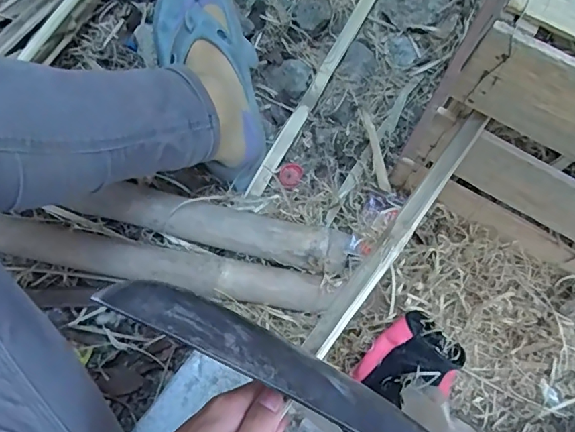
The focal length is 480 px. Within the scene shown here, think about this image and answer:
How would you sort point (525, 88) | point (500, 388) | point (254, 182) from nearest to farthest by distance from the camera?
point (525, 88)
point (500, 388)
point (254, 182)

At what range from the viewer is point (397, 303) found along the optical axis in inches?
21.44

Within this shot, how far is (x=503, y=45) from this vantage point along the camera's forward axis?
1.054ft

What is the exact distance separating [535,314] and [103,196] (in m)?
0.512

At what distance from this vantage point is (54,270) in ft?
1.989

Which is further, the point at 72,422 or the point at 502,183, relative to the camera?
the point at 502,183

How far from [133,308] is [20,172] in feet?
0.575

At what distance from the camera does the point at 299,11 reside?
703mm

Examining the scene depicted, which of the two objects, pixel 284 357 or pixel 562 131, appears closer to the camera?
pixel 284 357

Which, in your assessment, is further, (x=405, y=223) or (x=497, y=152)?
(x=497, y=152)

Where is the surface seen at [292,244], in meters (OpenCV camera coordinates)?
(0.006, 0.034, 0.572)

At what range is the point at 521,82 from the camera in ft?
1.122

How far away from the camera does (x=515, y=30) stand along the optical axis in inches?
12.23

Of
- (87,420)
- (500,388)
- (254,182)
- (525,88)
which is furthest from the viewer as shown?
(254,182)

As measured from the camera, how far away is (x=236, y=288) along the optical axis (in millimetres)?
569

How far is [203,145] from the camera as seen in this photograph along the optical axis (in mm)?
530

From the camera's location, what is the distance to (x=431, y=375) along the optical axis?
0.534m

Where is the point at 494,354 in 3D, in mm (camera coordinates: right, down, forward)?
(238, 160, 553)

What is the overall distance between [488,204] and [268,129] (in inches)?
12.13

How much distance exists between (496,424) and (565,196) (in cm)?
29.0

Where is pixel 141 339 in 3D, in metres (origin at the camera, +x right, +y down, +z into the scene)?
(-0.174, 0.148, 0.573)

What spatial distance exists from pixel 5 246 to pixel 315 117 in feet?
1.394

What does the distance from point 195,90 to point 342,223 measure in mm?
244
